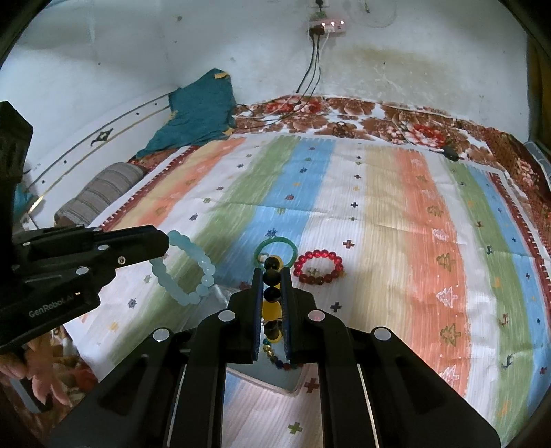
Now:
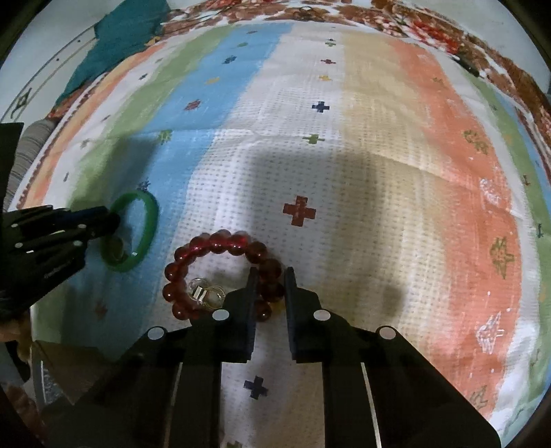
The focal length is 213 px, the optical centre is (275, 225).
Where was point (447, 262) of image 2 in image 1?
[409, 262]
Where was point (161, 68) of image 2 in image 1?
[254, 164]
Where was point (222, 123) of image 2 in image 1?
[311, 209]
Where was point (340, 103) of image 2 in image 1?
[363, 203]
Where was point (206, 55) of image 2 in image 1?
[286, 163]
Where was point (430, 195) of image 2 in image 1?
[401, 238]
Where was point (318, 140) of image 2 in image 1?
[354, 219]
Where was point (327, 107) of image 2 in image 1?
[357, 205]
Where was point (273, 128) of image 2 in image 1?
[335, 213]
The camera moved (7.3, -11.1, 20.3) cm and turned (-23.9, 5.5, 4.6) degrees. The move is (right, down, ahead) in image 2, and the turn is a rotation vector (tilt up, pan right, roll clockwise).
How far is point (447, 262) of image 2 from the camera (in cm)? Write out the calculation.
In image 1: (409, 262)
Lens distortion: too large to triangulate
Depth by eye ≈ 11.1 cm
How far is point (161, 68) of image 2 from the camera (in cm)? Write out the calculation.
In image 1: (254, 164)
Lens distortion: too large to triangulate
Depth by eye ≈ 26.8 cm
